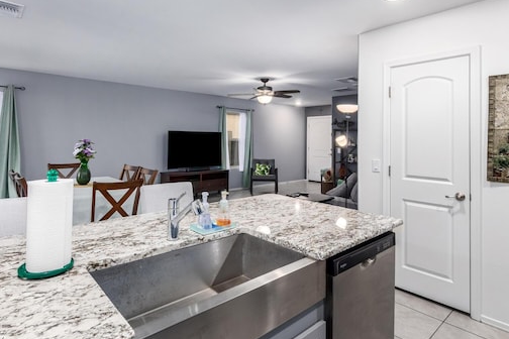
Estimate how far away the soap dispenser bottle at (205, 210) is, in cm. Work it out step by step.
Endpoints: (202, 192), (206, 230)
Actual size: about 17.7 cm
Apparent size = sqrt((206 - 202)^2 + (230 - 192)^2) = 38 px
Focal length: about 320 px
Distance = focal length * actual size / apparent size = 320 * 17.7 / 38 = 149.1 cm
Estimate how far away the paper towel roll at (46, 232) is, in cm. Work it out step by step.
Endpoints: (46, 179), (43, 272)
Actual size: about 28.0 cm
Apparent size = sqrt((46 - 43)^2 + (272 - 179)^2) = 93 px
Distance = focal length * actual size / apparent size = 320 * 28.0 / 93 = 96.3 cm
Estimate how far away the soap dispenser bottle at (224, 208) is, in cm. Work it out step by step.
Endpoints: (223, 190), (223, 226)
Actual size: about 17.6 cm
Apparent size = 226 - 190 = 36 px
Distance = focal length * actual size / apparent size = 320 * 17.6 / 36 = 156.4 cm
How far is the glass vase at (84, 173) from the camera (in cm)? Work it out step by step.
Endpoints: (83, 161), (83, 185)
Actual size: about 25.3 cm
Apparent size = 185 - 161 = 24 px
Distance = focal length * actual size / apparent size = 320 * 25.3 / 24 = 337.3 cm
